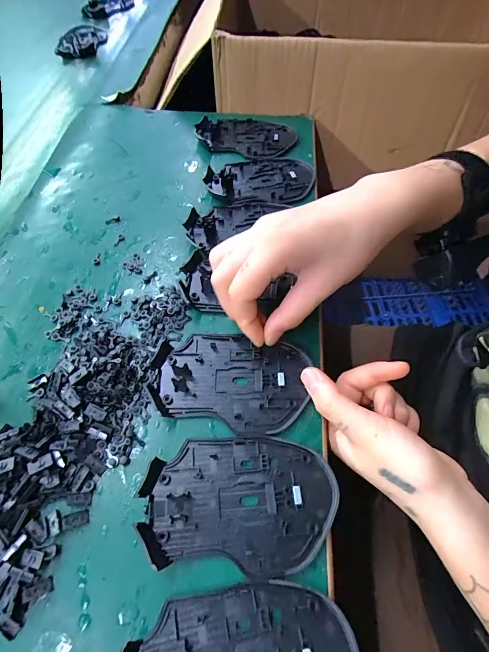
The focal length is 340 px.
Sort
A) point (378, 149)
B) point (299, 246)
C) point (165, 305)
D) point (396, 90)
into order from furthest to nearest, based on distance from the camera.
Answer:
point (378, 149) > point (396, 90) > point (165, 305) > point (299, 246)

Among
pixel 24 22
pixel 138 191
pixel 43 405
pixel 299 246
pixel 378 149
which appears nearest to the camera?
pixel 299 246

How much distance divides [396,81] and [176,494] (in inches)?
19.27

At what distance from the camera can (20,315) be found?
0.276 m

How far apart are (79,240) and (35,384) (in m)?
0.144

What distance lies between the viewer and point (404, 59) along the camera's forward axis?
383mm

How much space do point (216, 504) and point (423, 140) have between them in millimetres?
507

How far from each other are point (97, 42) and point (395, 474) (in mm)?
741

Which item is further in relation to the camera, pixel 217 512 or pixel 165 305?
pixel 165 305

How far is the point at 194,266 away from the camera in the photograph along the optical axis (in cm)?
29.6

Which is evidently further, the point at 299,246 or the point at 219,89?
the point at 219,89

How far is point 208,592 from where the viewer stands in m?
0.184

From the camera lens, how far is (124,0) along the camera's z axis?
2.110 feet

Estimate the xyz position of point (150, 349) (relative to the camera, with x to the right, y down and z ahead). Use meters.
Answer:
(-0.072, 0.018, 0.259)

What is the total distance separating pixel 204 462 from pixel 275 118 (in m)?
0.411

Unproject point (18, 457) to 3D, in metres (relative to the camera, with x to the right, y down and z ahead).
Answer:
(-0.139, 0.081, 0.208)

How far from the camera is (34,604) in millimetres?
181

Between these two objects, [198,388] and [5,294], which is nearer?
[198,388]

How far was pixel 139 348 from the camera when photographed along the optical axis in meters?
0.259

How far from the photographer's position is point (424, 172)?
23.5 centimetres

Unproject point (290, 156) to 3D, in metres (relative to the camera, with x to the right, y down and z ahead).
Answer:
(0.052, -0.193, 0.384)

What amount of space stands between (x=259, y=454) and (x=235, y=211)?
0.757ft

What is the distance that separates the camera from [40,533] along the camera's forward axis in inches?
7.71
